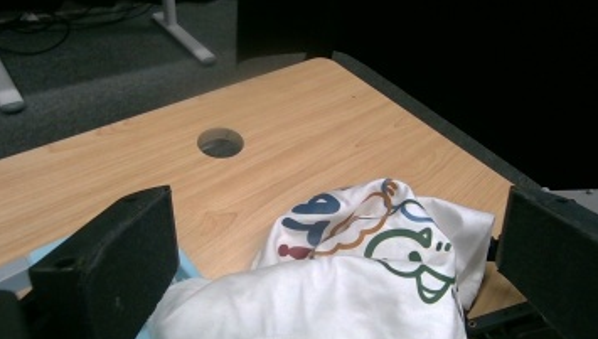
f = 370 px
Distance between the point at (517, 257) and the shirt at (339, 316) please
a. 5.4 cm b. 13.6 cm c. 3.4 cm d. 8.6 cm
-> b. 13.6 cm
does the point at (64, 164) sit further than 70 cm away from the lens
a. Yes b. No
-> b. No
nearer the camera? the point at (256, 274) or the point at (96, 306)
a. the point at (96, 306) b. the point at (256, 274)
-> a. the point at (96, 306)
Please determine how far apart the point at (96, 306) and the point at (199, 179) are.
a. 30.7 cm b. 17.7 cm
-> a. 30.7 cm
The shirt at (339, 316) vs the point at (199, 179), which is nearer the lens?
a. the shirt at (339, 316) b. the point at (199, 179)
-> a. the shirt at (339, 316)
Checking: how far is the point at (329, 91) from my camera right now?
a. 50.7 cm b. 71.3 cm
-> a. 50.7 cm
Calculate the distance from the point at (64, 164) to the point at (329, 91).
a. 18.9 cm b. 56.2 cm c. 32.6 cm
-> c. 32.6 cm
In this photo, does the point at (549, 257) lie less than 3.1 cm from the point the shot was taken from?
a. Yes b. No
-> b. No
